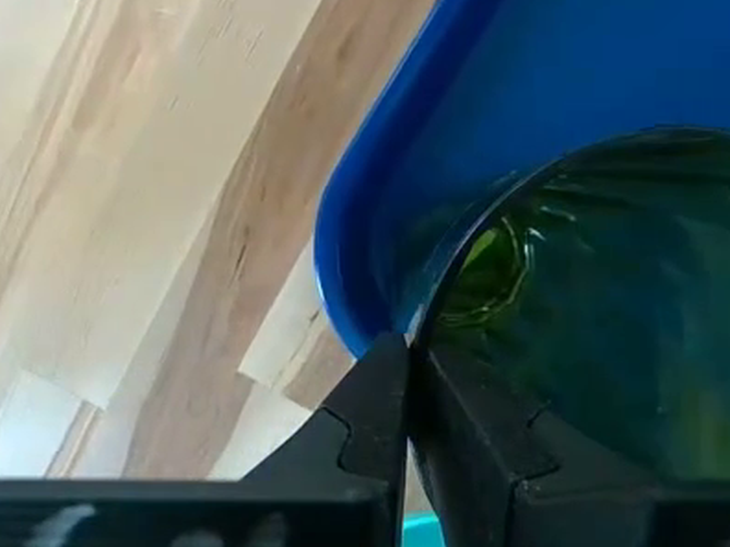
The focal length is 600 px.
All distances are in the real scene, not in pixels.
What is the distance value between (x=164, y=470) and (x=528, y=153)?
0.735ft

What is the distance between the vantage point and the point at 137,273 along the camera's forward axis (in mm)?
269

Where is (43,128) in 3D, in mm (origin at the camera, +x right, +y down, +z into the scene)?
(-141, -64, 257)

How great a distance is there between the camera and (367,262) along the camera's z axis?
263 millimetres

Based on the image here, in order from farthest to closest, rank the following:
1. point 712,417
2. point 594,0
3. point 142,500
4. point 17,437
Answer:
point 17,437 > point 594,0 > point 712,417 > point 142,500

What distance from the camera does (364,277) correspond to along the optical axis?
0.26 meters

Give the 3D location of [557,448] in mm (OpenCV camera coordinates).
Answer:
(21, 19, 65)

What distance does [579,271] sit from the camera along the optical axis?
14.1 cm

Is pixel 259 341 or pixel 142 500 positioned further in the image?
pixel 259 341

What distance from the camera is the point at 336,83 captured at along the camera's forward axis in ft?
0.83

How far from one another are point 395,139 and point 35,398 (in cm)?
20.6

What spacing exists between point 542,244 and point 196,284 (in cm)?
17.5

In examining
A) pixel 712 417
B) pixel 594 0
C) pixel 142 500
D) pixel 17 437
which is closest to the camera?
pixel 142 500

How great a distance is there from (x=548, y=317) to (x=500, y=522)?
84mm

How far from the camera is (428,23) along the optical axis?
9.10 inches

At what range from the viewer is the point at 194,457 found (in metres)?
0.29

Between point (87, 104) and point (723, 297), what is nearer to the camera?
point (723, 297)

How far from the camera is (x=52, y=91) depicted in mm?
254

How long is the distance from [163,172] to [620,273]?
0.645 ft

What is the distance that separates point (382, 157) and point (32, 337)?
18.2cm

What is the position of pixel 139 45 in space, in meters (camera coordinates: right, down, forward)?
(-0.096, -0.097, 0.250)

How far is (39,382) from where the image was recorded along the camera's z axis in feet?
0.92

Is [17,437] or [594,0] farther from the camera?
[17,437]
